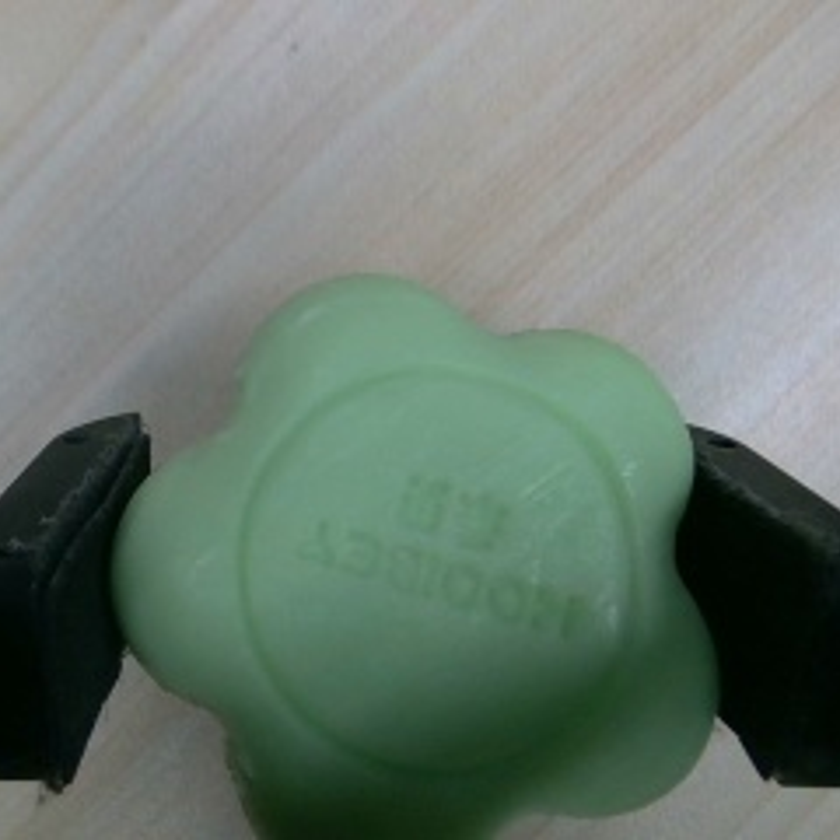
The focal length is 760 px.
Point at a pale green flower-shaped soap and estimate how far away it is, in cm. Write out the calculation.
Location: (400, 593)
Edge pixels: (115, 591), (672, 527)
Span in pixels = sqrt((672 - 115)^2 + (591 - 527)^2) = 561 px
Real span ≈ 5.7 cm
Depth = focal length * real span / span in pixels = 760 * 5.7 / 561 = 7.7 cm
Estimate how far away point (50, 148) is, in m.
0.13
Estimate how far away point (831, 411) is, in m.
0.12
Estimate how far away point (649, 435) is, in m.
0.08
